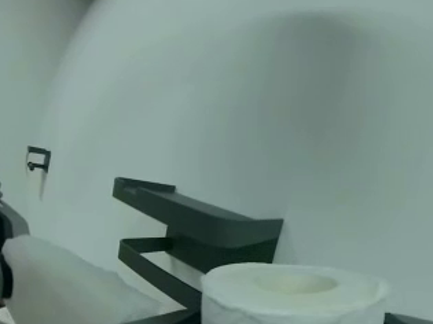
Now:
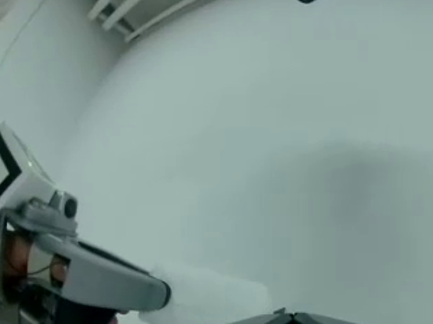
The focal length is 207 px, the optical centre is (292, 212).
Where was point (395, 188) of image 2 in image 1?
[285, 53]
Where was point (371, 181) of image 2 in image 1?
[262, 50]
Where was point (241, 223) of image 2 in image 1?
[150, 116]
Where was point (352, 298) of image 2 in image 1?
[229, 171]
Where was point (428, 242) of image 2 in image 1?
[315, 103]
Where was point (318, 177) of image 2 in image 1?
[214, 58]
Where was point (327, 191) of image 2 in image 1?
[220, 68]
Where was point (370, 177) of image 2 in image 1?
[261, 47]
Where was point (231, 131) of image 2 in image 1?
[157, 38]
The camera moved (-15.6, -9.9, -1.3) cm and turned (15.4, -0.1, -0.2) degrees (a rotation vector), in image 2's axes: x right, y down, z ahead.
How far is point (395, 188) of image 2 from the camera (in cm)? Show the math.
In image 1: (285, 53)
Lens distortion: too large to triangulate
Estimated depth ≈ 28.1 cm
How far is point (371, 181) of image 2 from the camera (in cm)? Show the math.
In image 1: (262, 50)
Lens distortion: too large to triangulate
Estimated depth ≈ 29.4 cm
